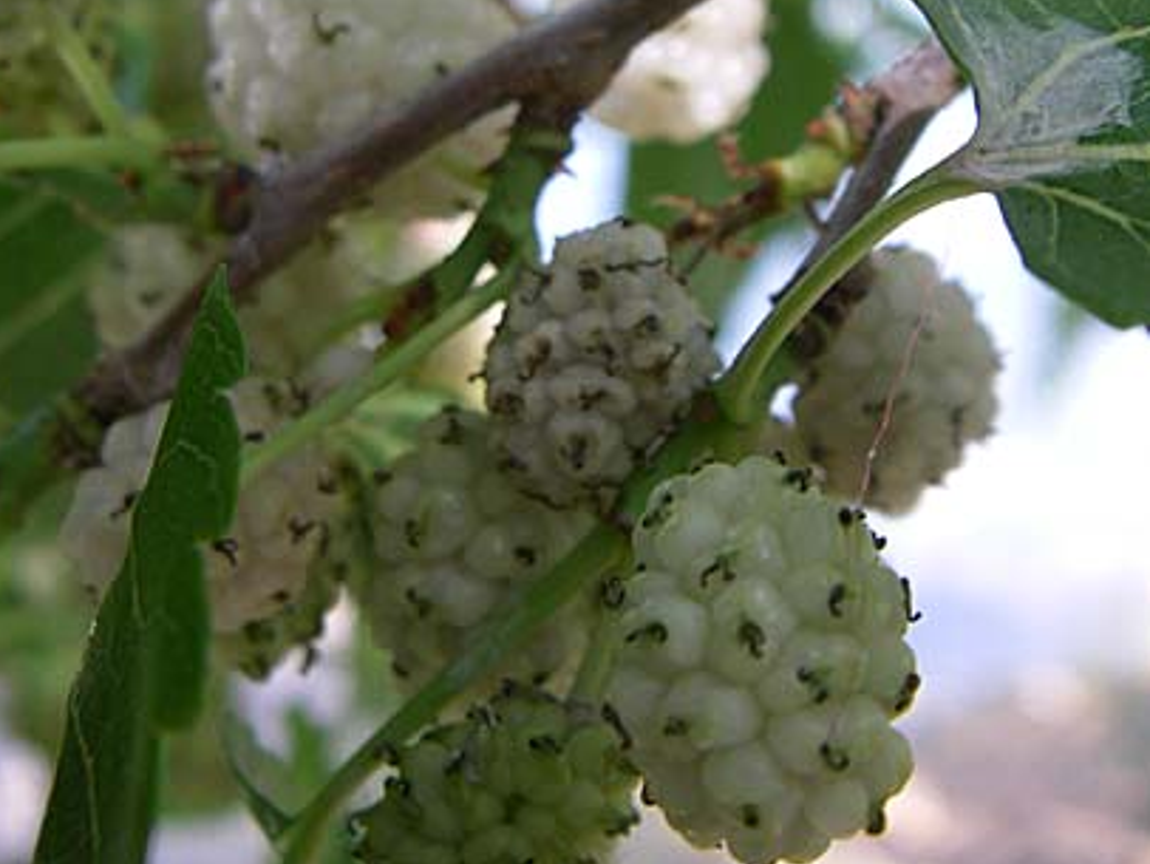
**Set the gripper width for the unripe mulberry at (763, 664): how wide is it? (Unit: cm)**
around 1.4 centimeters

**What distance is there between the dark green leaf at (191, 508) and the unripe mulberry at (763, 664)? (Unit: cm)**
around 2.8 centimeters

